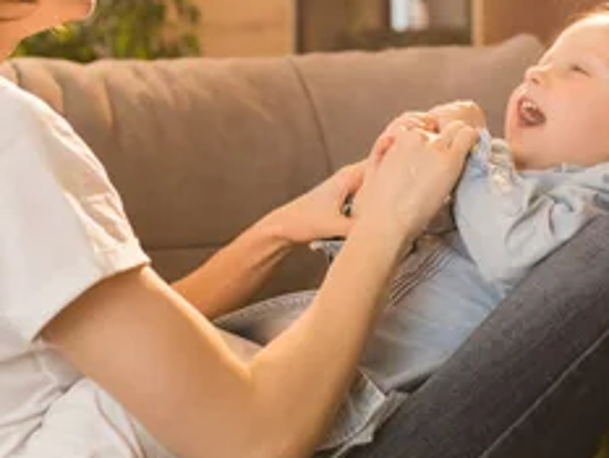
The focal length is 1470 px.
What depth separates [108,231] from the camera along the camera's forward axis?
108cm

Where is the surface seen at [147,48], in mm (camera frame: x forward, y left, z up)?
(3412, 360, 416)

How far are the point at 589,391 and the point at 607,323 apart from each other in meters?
0.06

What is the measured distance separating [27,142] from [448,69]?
1.09 meters

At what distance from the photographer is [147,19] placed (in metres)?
3.39

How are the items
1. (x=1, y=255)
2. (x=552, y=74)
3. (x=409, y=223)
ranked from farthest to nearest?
(x=552, y=74)
(x=409, y=223)
(x=1, y=255)

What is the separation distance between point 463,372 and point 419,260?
0.96 feet

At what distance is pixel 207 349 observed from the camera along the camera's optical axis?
43.6 inches

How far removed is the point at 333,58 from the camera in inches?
82.7

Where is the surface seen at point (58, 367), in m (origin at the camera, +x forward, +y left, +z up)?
(1.18, 0.19, -0.11)

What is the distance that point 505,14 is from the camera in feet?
11.4

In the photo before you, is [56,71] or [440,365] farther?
[56,71]

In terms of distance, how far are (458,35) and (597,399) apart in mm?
2289

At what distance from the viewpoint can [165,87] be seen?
1.96 meters

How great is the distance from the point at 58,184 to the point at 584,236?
0.55 meters

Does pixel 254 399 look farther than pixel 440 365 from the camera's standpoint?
No

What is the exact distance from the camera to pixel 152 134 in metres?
1.90

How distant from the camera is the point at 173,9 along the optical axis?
3.81 metres

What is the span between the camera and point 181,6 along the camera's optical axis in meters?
3.53

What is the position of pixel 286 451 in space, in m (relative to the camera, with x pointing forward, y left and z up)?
(1.15, 0.01, -0.17)

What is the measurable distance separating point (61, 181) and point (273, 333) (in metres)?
0.49

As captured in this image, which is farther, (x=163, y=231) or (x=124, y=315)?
(x=163, y=231)

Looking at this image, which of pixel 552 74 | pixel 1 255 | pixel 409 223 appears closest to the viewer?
pixel 1 255
